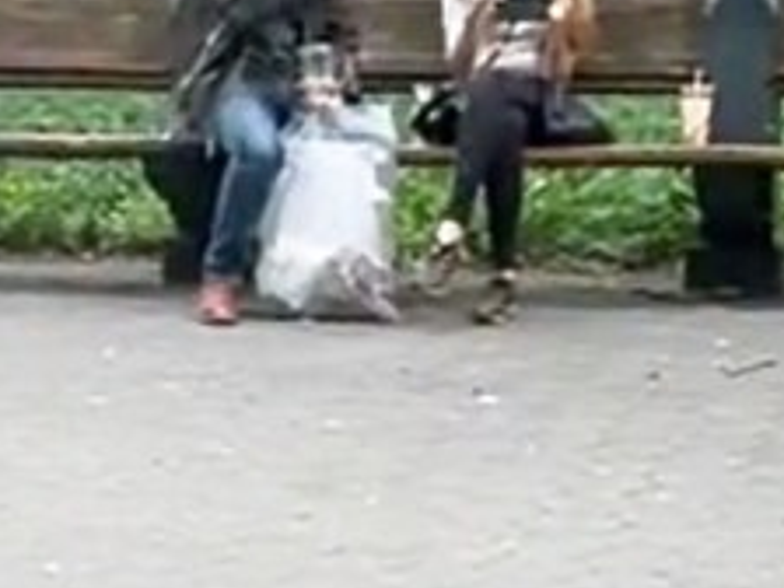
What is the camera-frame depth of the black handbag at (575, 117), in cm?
1063.3
